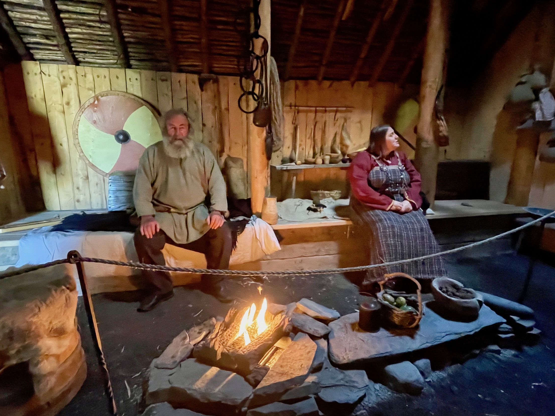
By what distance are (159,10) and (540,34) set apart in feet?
13.5

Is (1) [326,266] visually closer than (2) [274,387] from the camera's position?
No

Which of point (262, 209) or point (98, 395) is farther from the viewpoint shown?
point (262, 209)

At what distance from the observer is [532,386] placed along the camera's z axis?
186 cm

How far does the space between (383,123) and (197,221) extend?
3.19m

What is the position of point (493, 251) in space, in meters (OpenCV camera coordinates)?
(2.54, 0.52, 3.84)

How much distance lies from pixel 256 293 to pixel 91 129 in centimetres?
261

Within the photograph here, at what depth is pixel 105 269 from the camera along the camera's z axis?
2678 millimetres

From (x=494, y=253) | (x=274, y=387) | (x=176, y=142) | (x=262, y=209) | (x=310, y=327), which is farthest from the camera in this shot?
(x=494, y=253)

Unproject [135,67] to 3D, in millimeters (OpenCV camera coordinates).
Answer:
(-1617, -1601, 3635)

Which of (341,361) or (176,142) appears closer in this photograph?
(341,361)

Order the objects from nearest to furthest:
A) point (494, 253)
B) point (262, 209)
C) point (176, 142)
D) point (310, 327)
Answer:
1. point (310, 327)
2. point (176, 142)
3. point (262, 209)
4. point (494, 253)

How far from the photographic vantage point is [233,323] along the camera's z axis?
6.70 feet

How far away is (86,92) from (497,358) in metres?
4.46

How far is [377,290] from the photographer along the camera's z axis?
272 cm

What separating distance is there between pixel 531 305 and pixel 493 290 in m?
0.29

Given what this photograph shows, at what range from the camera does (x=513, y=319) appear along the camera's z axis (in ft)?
7.64

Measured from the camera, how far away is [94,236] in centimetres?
257

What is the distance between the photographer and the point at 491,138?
443 centimetres

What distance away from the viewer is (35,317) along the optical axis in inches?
58.5

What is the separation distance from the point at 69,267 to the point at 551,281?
4.06m

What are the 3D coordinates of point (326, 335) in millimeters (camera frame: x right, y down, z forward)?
(313, 820, 2066)

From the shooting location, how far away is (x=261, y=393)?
1.59 m
